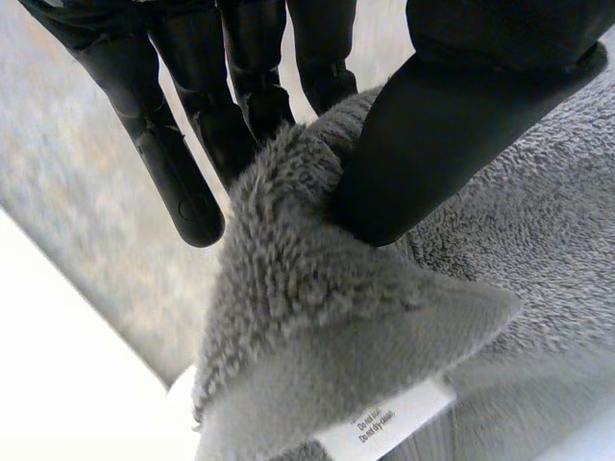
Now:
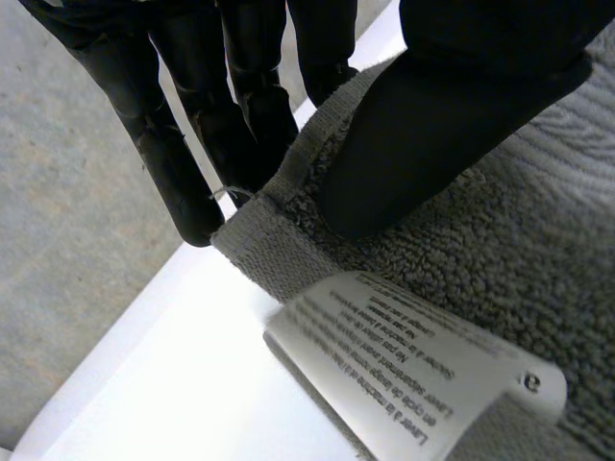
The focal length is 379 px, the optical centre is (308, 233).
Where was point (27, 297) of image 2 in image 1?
[200, 299]
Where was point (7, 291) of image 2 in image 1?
[191, 293]
